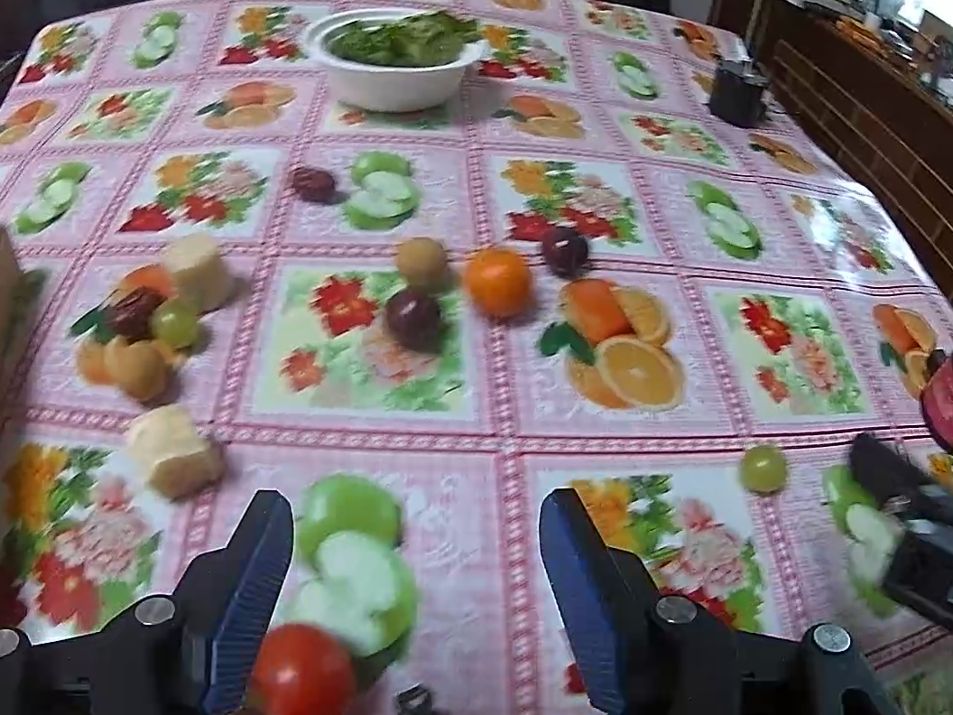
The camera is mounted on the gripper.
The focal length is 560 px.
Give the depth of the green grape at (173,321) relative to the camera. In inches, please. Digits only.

9.8

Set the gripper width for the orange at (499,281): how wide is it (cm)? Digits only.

3.3

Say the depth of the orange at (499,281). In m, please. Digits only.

0.264

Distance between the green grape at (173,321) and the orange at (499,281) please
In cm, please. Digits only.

15.8

